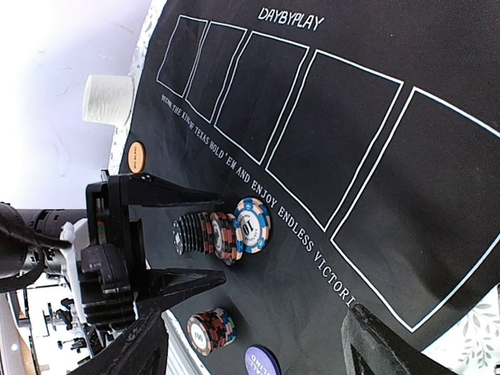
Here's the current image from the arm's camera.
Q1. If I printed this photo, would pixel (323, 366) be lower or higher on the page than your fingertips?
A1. lower

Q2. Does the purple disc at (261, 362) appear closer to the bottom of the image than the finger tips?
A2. yes

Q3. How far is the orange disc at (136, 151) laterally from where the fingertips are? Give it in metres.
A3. left: 0.181 m

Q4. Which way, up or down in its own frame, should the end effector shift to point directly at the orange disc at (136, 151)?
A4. down

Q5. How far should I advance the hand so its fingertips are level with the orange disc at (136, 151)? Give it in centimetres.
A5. 31.6 cm

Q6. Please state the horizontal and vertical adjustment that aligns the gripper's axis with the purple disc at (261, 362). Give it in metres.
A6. right: 0.008 m and down: 0.135 m

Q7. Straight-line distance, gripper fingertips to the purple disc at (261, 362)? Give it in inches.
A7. 5.7 in

